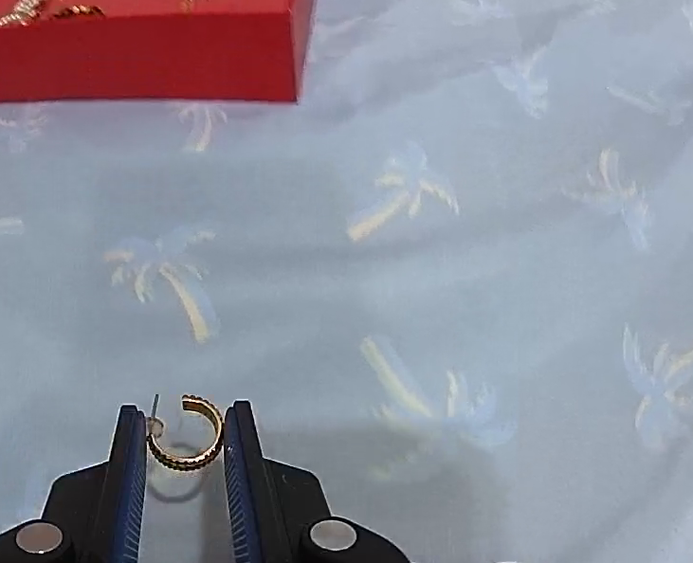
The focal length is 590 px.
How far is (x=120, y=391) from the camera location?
6.25 inches

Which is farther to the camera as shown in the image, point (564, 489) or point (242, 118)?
point (242, 118)

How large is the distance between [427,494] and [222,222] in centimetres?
11.7

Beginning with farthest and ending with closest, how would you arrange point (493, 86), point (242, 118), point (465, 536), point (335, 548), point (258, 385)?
point (493, 86) > point (242, 118) > point (258, 385) > point (465, 536) > point (335, 548)

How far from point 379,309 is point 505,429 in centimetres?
5.4

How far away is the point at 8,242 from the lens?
19.3 centimetres

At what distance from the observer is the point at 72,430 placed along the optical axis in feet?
0.49

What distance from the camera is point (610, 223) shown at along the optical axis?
211 millimetres

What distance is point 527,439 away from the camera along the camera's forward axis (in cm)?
15.8

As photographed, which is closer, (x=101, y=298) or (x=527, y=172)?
(x=101, y=298)

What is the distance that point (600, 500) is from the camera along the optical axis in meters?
0.15

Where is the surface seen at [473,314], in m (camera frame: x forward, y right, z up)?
(0.184, 0.041, -0.010)

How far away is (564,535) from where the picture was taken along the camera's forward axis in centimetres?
14.0

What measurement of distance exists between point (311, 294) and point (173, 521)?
0.08 meters

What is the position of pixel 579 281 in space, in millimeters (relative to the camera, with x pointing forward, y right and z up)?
(194, 82, 0)

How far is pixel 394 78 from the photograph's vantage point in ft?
0.88

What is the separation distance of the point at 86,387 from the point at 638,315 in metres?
0.18

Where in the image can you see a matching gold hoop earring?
(184, 449)
